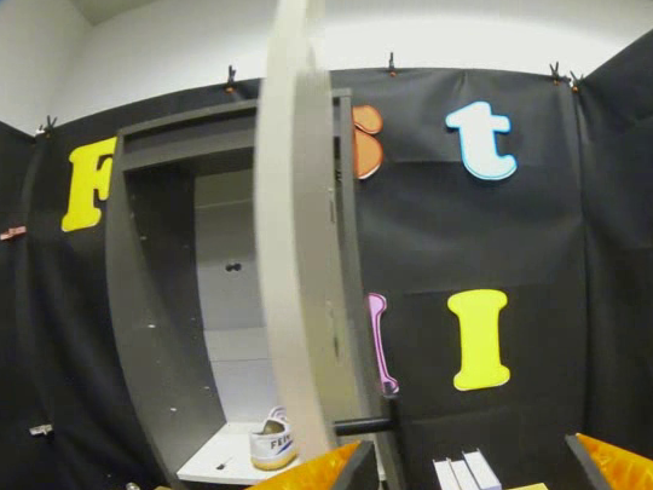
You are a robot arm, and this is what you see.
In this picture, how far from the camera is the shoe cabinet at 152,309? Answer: 62.7 centimeters.
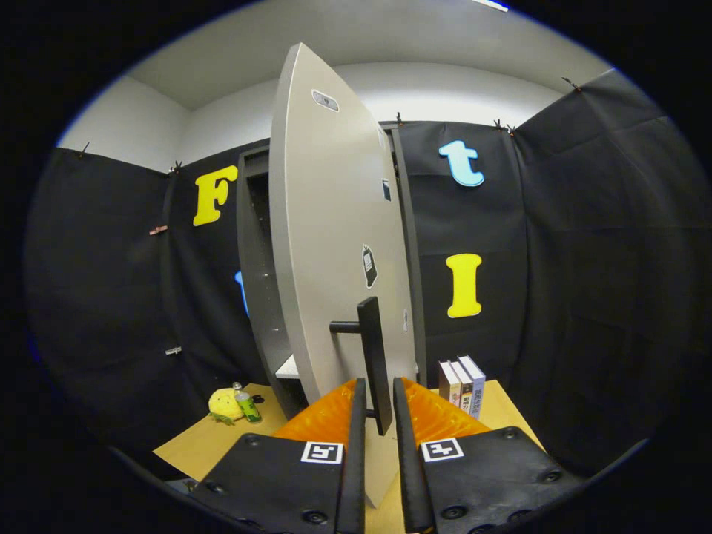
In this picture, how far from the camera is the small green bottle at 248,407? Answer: 61.1 centimeters.
